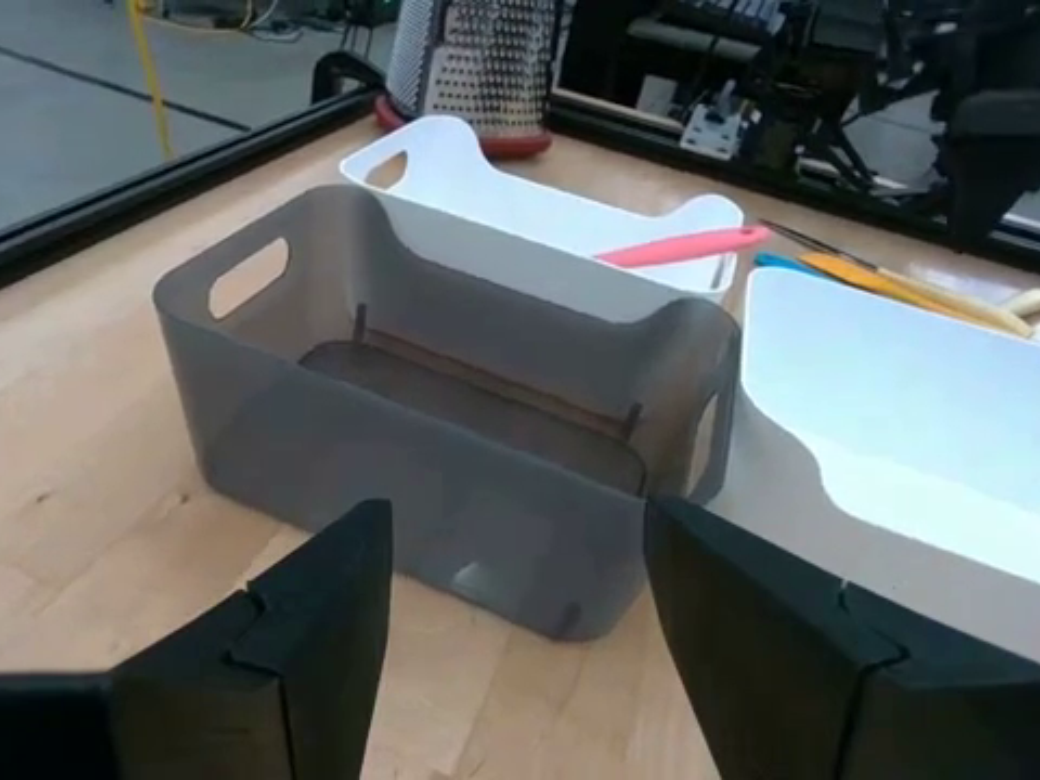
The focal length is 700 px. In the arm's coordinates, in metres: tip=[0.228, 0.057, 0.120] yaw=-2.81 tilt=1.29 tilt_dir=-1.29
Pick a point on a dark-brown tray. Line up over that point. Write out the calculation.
Dark-brown tray: at (443, 434)
Going straight down, the gripper lands: below the picture
Gap right in the picture ≈ -0.003 m
Gap up in the picture ≈ 0.083 m
Picture right, in the arm's axes = (cos(yaw), sin(yaw)) = (cos(-2.81), sin(-2.81)) = (-0.946, -0.326)
Picture up, in the arm's axes = (-sin(yaw), cos(yaw)) = (0.326, -0.946)
Move = gap right × picture right + gap up × picture up = -0.003 × (-0.946, -0.326) + 0.083 × (0.326, -0.946) = (0.030, -0.078) m
Goal = tip + move = (0.228, 0.057) + (0.030, -0.078) = (0.258, -0.021) m
Length of the move = √(0.030² + (-0.078)²) = 0.084 m
Lined up before the move (within 0.02 m)? 0.084 ≥ 0.02, so no
